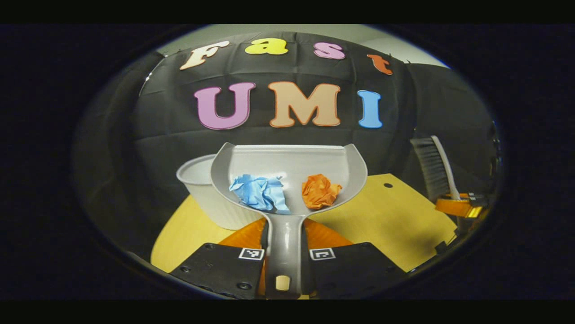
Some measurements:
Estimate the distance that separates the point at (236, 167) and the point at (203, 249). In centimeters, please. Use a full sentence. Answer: The estimated distance from the point at (203, 249) to the point at (236, 167) is 12.9 cm.
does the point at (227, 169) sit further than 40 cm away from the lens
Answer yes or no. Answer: no
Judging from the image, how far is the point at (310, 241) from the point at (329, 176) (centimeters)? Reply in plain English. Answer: Straight-line distance, the point at (310, 241) to the point at (329, 176): 9.8 cm.
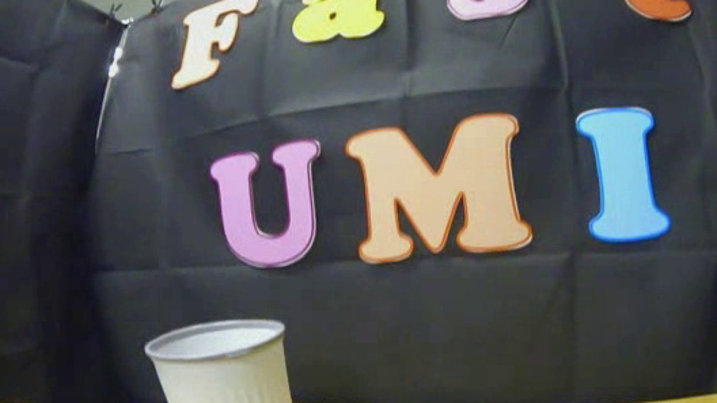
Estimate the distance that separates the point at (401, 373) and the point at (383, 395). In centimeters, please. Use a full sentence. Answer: The estimated distance from the point at (383, 395) to the point at (401, 373) is 5.9 cm.
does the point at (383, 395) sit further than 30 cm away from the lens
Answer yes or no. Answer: yes
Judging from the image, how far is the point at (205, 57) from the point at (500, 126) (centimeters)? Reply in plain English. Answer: Straight-line distance, the point at (205, 57) to the point at (500, 126): 63.6 cm.
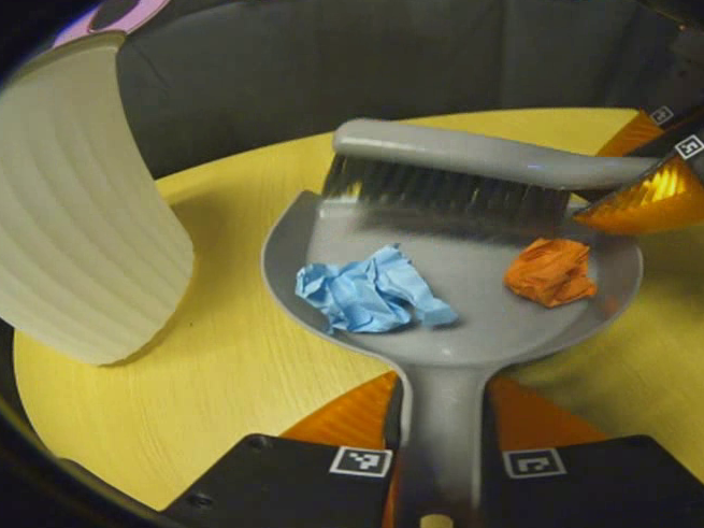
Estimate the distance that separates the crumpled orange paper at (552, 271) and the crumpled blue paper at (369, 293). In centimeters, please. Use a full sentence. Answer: The estimated distance from the crumpled blue paper at (369, 293) to the crumpled orange paper at (552, 271) is 9.3 cm.
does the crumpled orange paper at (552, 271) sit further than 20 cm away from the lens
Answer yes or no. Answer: no
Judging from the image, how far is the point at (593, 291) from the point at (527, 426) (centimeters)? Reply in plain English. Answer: Straight-line distance, the point at (593, 291) to the point at (527, 426): 9.7 cm.
